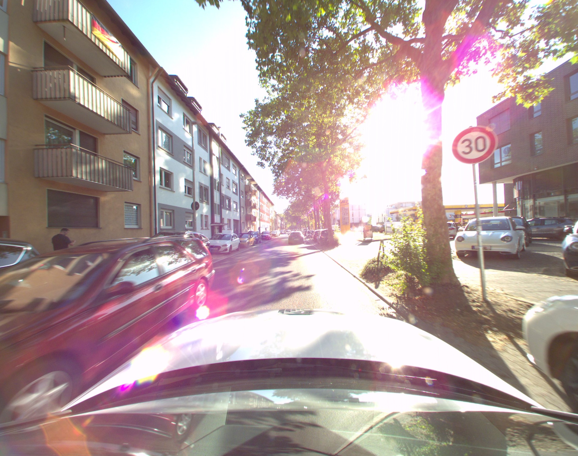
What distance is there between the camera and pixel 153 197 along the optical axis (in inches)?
558

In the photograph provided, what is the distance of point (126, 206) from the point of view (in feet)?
40.0

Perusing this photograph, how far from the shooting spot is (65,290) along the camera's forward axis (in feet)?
7.57

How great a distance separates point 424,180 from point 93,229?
1305 cm

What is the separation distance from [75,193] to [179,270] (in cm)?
939

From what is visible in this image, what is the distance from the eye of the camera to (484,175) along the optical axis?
75.5ft

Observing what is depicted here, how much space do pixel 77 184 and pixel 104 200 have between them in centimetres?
166

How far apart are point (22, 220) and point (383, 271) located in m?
12.0

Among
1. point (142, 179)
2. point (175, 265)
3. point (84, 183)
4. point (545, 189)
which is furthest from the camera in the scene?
point (545, 189)

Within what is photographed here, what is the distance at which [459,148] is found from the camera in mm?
3600

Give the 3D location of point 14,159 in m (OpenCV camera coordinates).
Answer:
(-9.26, -2.19, 7.19)

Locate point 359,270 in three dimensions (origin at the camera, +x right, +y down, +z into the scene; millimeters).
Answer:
(2322, 1522, 7598)

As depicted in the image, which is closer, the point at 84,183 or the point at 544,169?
the point at 84,183

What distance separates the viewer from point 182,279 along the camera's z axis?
136 inches

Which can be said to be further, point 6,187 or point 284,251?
point 284,251

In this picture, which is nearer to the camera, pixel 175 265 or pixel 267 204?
pixel 175 265

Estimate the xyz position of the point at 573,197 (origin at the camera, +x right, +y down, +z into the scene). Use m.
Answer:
(21.57, -2.22, 16.66)

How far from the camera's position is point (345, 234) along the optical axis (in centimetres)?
3267

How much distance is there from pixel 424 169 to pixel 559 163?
21.5 metres

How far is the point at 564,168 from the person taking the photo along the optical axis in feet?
55.1

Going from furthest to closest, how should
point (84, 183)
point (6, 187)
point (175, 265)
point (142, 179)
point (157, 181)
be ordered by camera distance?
point (157, 181), point (142, 179), point (84, 183), point (6, 187), point (175, 265)

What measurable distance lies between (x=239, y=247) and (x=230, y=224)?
1361 cm

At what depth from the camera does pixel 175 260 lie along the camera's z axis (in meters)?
3.98
